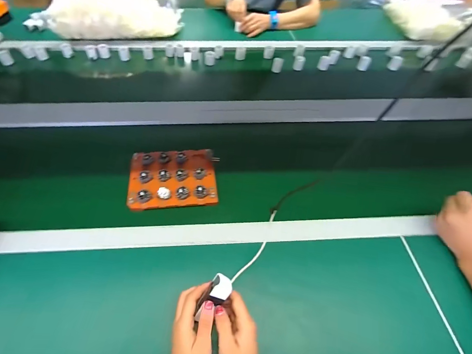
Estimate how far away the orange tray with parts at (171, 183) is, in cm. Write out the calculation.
Opposite edges: (127, 183), (216, 179)
Real span ≈ 20.0 cm
Span in pixels = √((216 - 127)² + (183 - 179)²) = 89 px
Focal length ≈ 250 px
Depth = focal length × real span / span in pixels = 250 × 20.0 / 89 = 56.2 cm
